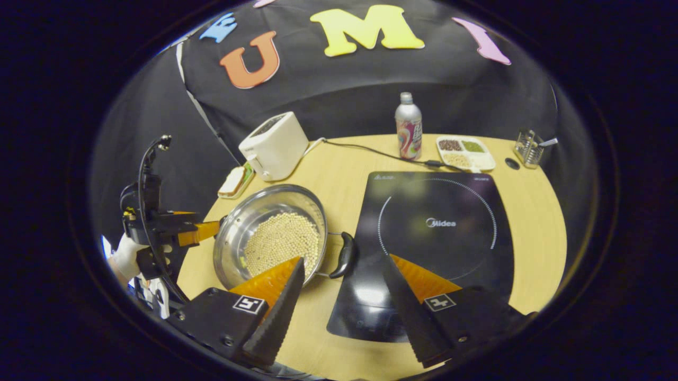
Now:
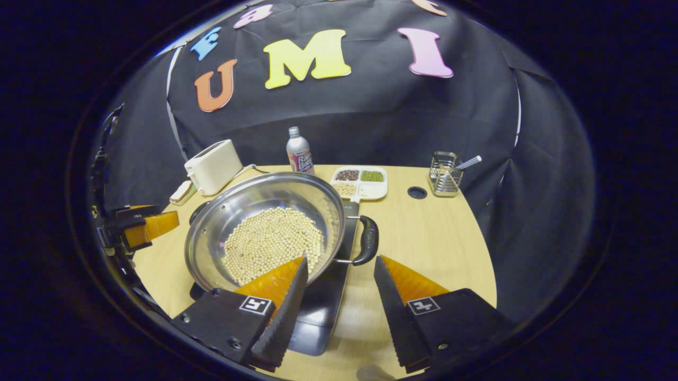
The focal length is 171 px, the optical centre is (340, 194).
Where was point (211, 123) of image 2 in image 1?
[254, 100]
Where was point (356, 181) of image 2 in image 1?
[463, 151]
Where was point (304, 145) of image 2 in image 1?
[418, 113]
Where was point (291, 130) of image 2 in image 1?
[403, 96]
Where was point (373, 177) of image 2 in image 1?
[474, 148]
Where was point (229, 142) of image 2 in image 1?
[291, 114]
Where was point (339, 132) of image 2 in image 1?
[423, 101]
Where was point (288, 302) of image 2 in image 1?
on the gripper
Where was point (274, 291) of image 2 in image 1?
on the gripper
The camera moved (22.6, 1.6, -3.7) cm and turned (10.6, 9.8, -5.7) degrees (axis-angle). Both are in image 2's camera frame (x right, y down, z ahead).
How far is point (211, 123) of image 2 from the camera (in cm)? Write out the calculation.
Same point in image 1: (254, 100)
Lens distortion: too large to triangulate
Depth by eye ≈ 60.2 cm
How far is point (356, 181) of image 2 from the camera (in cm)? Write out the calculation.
Same point in image 1: (463, 151)
Lens distortion: too large to triangulate
Depth by eye ≈ 46.6 cm
